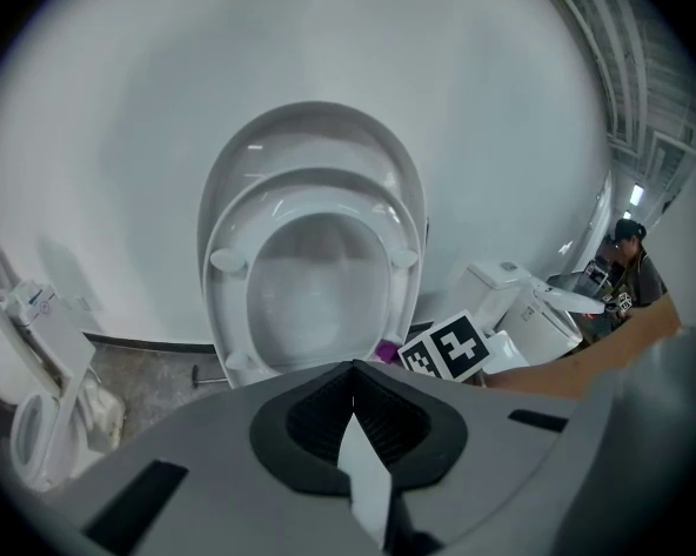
As far as I can tell, the seat at pixel (x=312, y=226) is 0.269 m from the camera.
The spot at pixel (x=258, y=315) is at a depth of 0.316 m.
The spot at pixel (x=436, y=297) appears at a camera distance of 1.001 m.
Relative to the camera, the spot at pixel (x=314, y=245) sits at a depth of 0.289 m.
